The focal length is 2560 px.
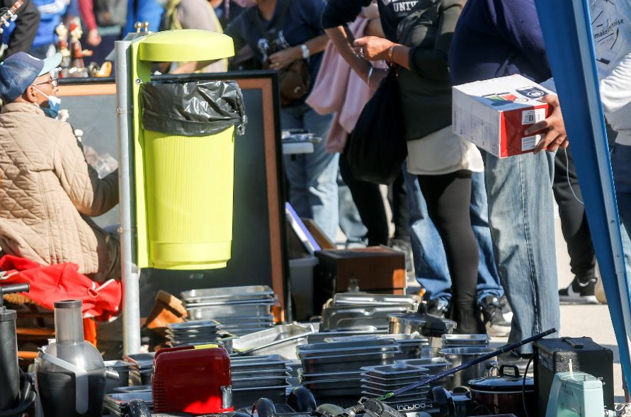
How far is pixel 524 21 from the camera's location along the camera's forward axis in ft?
35.7

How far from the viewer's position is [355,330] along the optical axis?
12.4m

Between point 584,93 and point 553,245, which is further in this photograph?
point 553,245

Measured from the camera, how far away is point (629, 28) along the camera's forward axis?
9702 millimetres

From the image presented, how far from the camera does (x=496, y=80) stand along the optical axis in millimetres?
10134

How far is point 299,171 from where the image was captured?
58.7 feet

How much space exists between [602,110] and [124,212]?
4.69 meters

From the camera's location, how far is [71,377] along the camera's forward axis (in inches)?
417

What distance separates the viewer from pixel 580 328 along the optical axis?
13.9m

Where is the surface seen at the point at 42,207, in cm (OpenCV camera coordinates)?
(-138, -1, 1290)

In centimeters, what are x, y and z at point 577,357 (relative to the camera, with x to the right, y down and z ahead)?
(94, 54, 926)

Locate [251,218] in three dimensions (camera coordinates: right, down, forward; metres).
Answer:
(-0.35, 0.06, 14.22)

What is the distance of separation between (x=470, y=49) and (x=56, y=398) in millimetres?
2401

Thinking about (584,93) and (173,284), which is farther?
(173,284)

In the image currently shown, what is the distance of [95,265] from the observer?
1337 cm

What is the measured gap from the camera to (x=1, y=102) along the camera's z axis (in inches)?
514

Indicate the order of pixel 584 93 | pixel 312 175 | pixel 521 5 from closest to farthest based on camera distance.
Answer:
pixel 584 93 < pixel 521 5 < pixel 312 175

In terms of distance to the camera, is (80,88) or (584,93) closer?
(584,93)

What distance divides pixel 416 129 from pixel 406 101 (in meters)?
0.24

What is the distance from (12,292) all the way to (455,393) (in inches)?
84.7

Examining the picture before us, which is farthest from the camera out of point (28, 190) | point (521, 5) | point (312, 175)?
point (312, 175)

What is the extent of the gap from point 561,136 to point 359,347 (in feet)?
6.96

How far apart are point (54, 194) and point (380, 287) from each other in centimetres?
226
